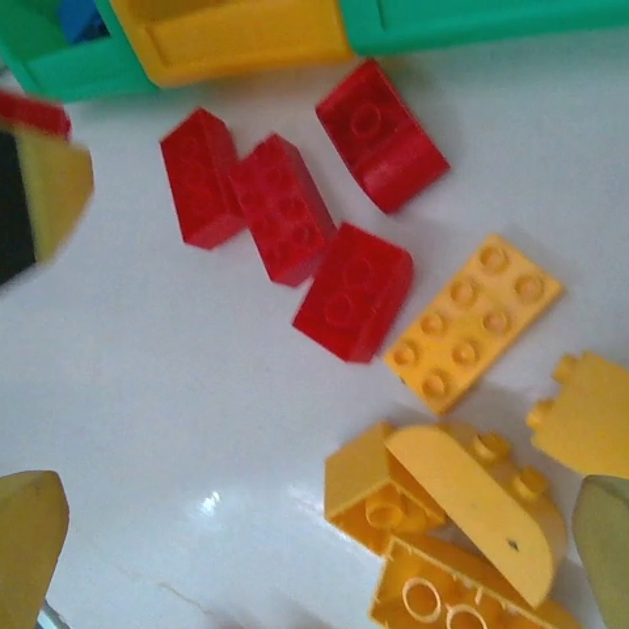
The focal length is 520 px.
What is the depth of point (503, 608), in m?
0.16
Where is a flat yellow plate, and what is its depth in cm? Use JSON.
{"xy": [473, 321], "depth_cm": 18.5}
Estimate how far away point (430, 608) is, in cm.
17.1
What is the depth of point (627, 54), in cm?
17.6
